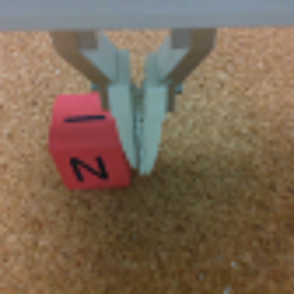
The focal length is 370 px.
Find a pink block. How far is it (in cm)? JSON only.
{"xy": [85, 148], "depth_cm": 16.2}
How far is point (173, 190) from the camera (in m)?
0.192
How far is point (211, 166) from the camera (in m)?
0.201
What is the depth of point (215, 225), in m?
0.180
